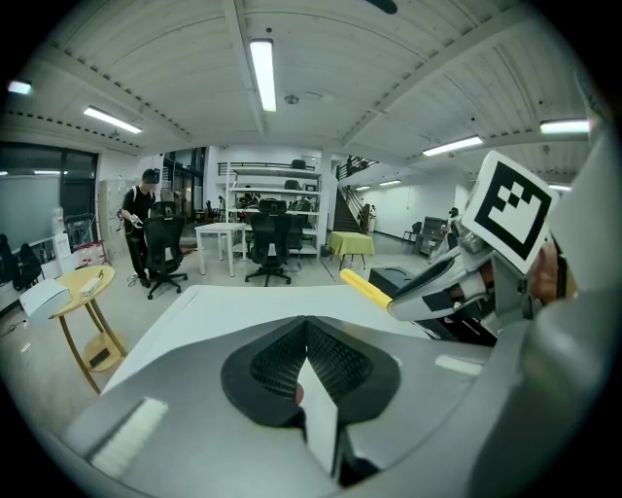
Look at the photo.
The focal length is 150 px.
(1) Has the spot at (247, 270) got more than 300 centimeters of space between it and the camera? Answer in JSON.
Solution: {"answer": false}
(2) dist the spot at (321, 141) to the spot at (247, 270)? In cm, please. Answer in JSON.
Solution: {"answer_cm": 330}
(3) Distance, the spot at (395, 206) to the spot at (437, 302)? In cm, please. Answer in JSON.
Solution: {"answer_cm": 629}
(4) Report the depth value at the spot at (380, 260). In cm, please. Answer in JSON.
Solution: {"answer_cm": 344}
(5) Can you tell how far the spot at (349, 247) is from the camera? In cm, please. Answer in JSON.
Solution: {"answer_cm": 256}
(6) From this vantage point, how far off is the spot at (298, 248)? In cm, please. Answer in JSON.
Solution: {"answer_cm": 251}
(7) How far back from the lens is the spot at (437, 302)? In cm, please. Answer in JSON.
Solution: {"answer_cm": 10}
